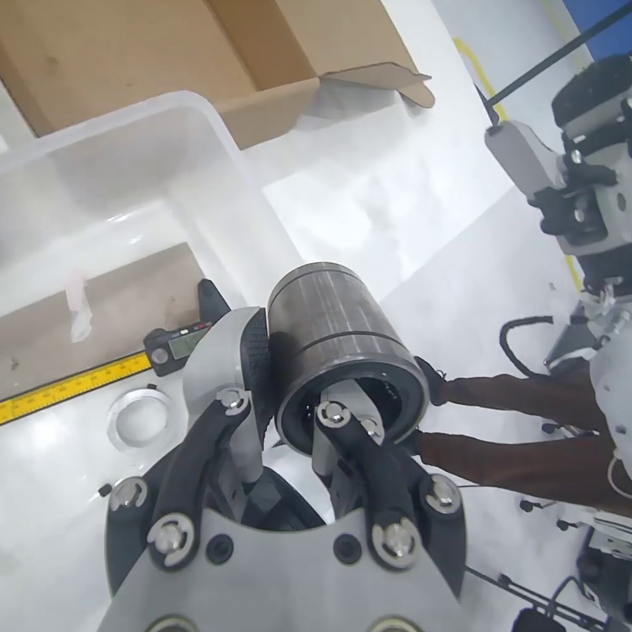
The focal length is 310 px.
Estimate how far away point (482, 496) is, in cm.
140.2
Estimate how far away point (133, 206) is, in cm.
23.4
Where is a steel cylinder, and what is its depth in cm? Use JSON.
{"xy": [340, 353], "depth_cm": 9.9}
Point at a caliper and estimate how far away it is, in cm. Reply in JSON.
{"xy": [42, 391], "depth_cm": 20.1}
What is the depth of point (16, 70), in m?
0.206
